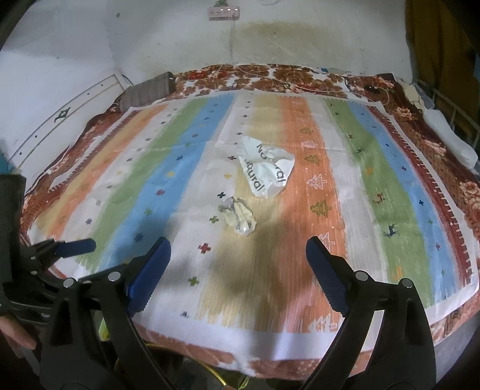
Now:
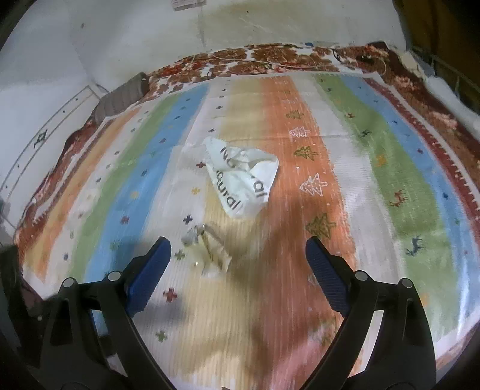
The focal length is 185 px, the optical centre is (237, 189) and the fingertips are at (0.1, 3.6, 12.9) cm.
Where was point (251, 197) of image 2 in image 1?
[273, 182]
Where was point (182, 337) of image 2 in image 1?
[212, 281]
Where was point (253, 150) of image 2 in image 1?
[279, 149]
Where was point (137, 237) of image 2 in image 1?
[174, 206]
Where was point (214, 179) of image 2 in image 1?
[245, 168]
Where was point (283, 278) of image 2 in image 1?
[294, 238]
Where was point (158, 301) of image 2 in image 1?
[193, 254]
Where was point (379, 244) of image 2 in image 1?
[363, 226]
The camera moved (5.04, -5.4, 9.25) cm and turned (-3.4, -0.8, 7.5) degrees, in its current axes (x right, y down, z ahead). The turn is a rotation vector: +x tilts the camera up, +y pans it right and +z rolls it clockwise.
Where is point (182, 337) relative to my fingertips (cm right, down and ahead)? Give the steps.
In image 1: (212, 281)
Lens distortion: too large to triangulate
Estimated depth ≈ 15.9 cm
Right of the camera ≈ -6.6 cm
Down from the camera ≈ 17.6 cm
Offset = (right, down, depth) − fingertips = (-6.6, 17.6, 15.9) − (0.1, 3.6, 12.9) = (-6.7, 14.0, 3.0) cm
Between the fingers? no
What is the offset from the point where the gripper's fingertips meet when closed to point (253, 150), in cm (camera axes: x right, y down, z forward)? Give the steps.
In image 1: (279, 149)
Lens distortion: small
Without the rotation = (279, 149) rotated by (3.4, 0.8, -7.5) degrees = (276, 132)
Disparity in x = 276 − 253 = 23 px
Pixels from centre = 276 − 237 = 39 px
Depth = (focal length × move right − pixels from centre × move ahead) / disparity = (185 × 5.04 − 39 × 9.25) / 23 = (932.4 − 360.75) / 23 = 571.65 / 23 = 24.9 cm
Right of the camera ≈ 2.1 cm
Down from the camera ≈ -5.4 cm
Offset = (right, down, depth) − fingertips = (2.1, -5.4, 24.9) − (0.1, 3.6, 12.9) = (2.0, -9.0, 12.0) cm
Between the fingers? no
